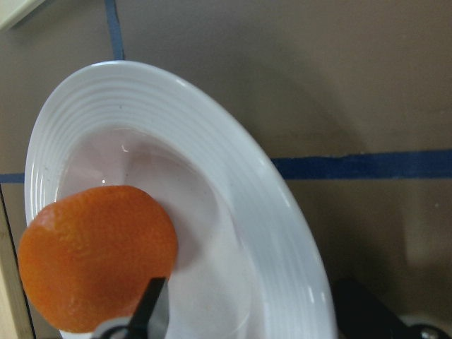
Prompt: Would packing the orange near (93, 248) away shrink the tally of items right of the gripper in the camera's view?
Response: no

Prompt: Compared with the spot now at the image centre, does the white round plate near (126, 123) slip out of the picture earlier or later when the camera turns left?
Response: later

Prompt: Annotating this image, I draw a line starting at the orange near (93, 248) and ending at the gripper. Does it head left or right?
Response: right

